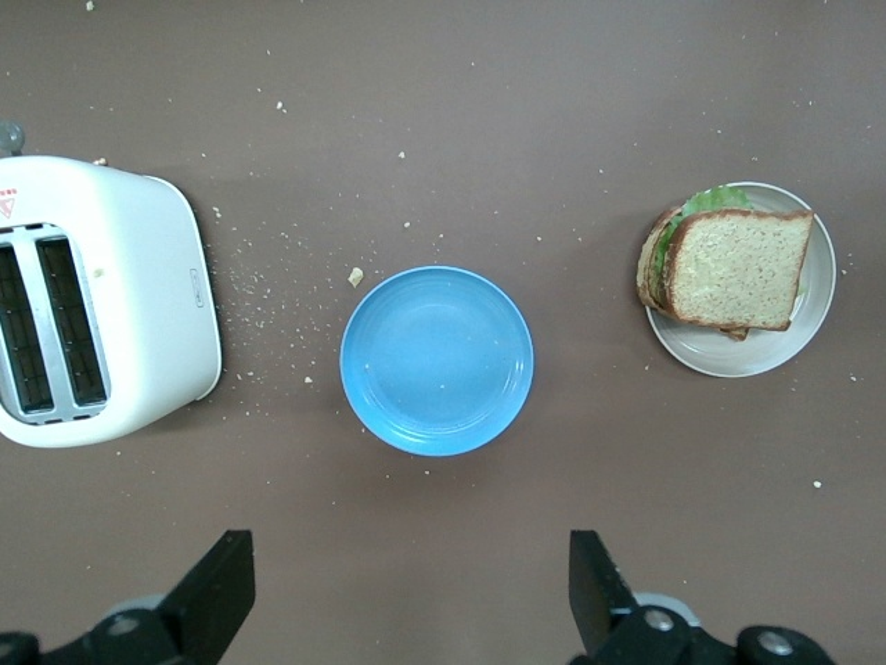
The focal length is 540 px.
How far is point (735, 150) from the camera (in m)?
0.55
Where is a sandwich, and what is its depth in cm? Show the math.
Pixel: (721, 262)
Edge pixels: (648, 236), (798, 282)
Size in the image = √((798 − 648)² + (282 − 236)²) = 157 px
Real size ≈ 14.4 cm
Distance from the camera = focal length × real size ÷ size in the image = 540 × 14.4 ÷ 157 = 49.5 cm
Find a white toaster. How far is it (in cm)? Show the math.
Pixel: (108, 326)
Edge pixels: (110, 168), (110, 438)
Size in the image = 438 − 168 = 270 px
Real size ≈ 21.5 cm
Distance from the camera = focal length × real size ÷ size in the image = 540 × 21.5 ÷ 270 = 43.0 cm
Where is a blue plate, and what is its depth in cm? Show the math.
Pixel: (438, 342)
Edge pixels: (341, 360), (532, 360)
Size in the image = 532 − 341 = 191 px
Real size ≈ 19.6 cm
Distance from the camera = focal length × real size ÷ size in the image = 540 × 19.6 ÷ 191 = 55.4 cm
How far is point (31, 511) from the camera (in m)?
0.59
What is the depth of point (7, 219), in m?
0.39
